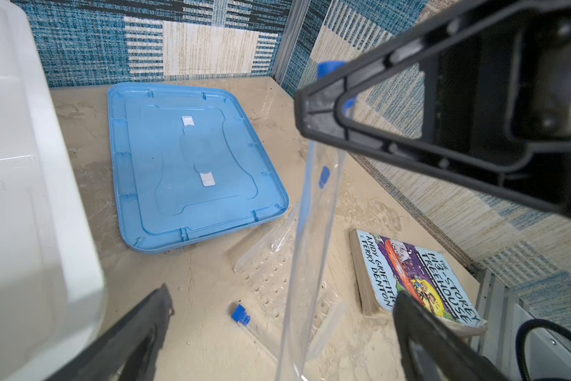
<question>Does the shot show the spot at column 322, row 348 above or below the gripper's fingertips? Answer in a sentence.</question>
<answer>The spot at column 322, row 348 appears below the gripper's fingertips in the shot.</answer>
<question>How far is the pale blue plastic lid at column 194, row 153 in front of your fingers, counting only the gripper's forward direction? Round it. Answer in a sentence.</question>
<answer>The approach-axis offset between the TCP and the pale blue plastic lid at column 194, row 153 is 12 in.</answer>
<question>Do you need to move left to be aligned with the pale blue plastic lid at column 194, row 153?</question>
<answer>Yes.</answer>
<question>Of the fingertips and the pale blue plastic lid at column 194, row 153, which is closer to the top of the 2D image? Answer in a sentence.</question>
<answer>The pale blue plastic lid at column 194, row 153 is nearer the top of the 2D image than the fingertips.</answer>
